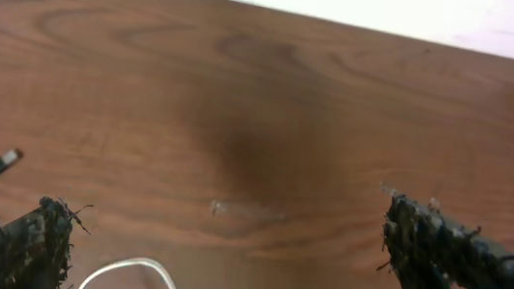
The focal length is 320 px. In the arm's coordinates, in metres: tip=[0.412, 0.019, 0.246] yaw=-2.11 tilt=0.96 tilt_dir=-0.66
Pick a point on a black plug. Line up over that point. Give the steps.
Black plug: pixel (3, 163)
Spot straight below the gripper: (179, 275)
Offset right in the image ≈ -0.191 m
Offset up in the image ≈ 0.100 m
Image right, in the arm's axes = (cos(yaw), sin(yaw)) = (cos(-2.11), sin(-2.11)) = (-0.513, -0.858)
Image up, in the arm's axes = (-sin(yaw), cos(yaw)) = (0.858, -0.513)
Move = offset right × image right + offset up × image up = -0.191 × (-0.513, -0.858) + 0.100 × (0.858, -0.513) = (0.184, 0.113) m
Target = tip + move = (0.412, 0.019) + (0.184, 0.113) = (0.596, 0.132) m
Length of the move = √(0.184² + 0.113²) = 0.216 m
Lined up to begin with (within 0.02 m)? 0.216 ≥ 0.02, so no
